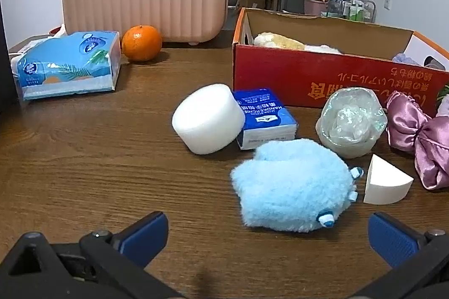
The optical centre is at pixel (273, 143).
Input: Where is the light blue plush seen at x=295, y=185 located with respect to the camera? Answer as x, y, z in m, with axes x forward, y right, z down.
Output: (0.202, 0.017, 0.031)
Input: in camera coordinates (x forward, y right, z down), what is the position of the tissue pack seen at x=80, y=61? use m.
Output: (0.327, -0.231, -0.092)
